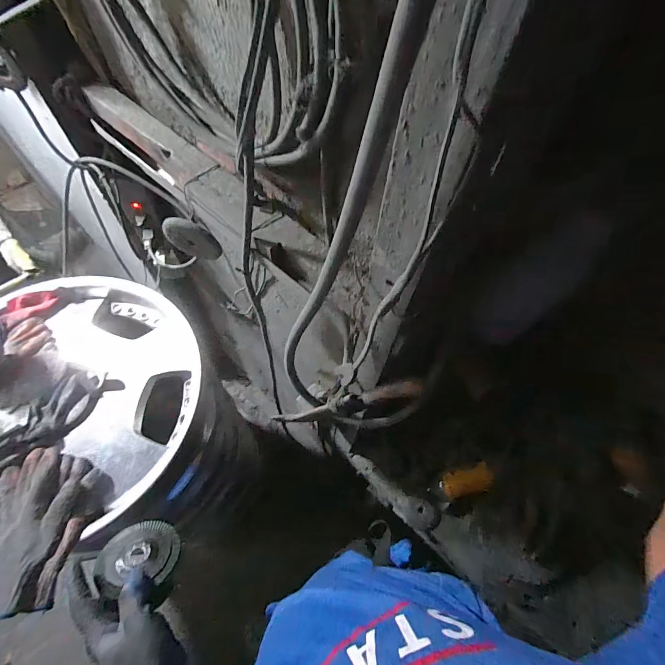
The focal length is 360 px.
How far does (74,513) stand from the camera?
0.540 m

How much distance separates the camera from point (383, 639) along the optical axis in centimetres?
27.3

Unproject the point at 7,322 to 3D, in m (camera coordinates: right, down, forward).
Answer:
(-0.614, -0.019, 0.687)

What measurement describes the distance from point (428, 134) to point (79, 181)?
0.758 metres

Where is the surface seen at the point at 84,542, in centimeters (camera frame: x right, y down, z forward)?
(-36.0, 30.5, 52.8)

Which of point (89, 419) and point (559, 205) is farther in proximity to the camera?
point (89, 419)

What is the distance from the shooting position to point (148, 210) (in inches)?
29.92

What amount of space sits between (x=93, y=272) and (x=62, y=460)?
466mm

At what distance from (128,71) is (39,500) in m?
0.648

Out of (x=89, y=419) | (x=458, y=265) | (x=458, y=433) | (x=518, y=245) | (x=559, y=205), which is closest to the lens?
(x=559, y=205)

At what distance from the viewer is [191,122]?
44.8 centimetres

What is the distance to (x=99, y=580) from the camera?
0.445 m

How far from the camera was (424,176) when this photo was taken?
229mm

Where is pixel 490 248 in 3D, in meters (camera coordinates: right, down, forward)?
(0.195, -0.104, 0.449)

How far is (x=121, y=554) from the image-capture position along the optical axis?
46.7 cm

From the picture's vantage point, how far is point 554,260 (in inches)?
16.21

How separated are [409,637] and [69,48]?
2.856 feet

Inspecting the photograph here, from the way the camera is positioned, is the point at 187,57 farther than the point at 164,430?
No

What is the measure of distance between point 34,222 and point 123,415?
5.626ft

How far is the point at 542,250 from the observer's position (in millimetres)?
416

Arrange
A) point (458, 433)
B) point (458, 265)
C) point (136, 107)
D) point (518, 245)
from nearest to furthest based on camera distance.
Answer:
point (518, 245), point (458, 265), point (136, 107), point (458, 433)

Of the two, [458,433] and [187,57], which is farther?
[458,433]

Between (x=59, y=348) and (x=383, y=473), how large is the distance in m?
0.704
